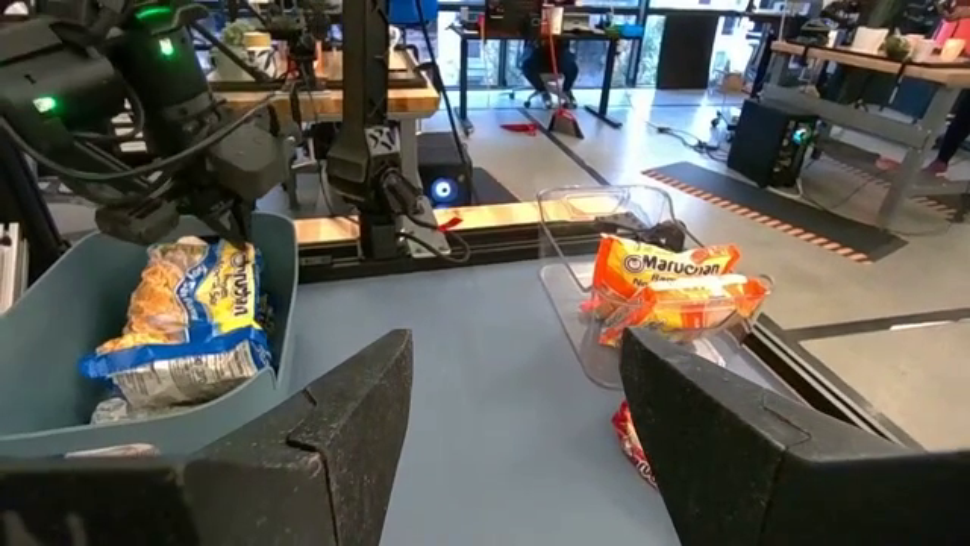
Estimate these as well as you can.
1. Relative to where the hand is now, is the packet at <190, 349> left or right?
Left, as far as I can tell.
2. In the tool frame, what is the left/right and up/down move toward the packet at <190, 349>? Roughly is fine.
The gripper should go 21 centimetres left and 11 centimetres down.
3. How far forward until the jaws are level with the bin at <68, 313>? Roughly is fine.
That'd be 26 centimetres.
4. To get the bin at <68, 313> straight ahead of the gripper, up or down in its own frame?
To aim directly at the bin at <68, 313>, the end effector must shift, in its own frame, down.
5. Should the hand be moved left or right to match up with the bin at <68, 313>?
Left for the bin at <68, 313>.
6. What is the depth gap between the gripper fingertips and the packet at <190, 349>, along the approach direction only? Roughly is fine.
Roughly 19 centimetres.
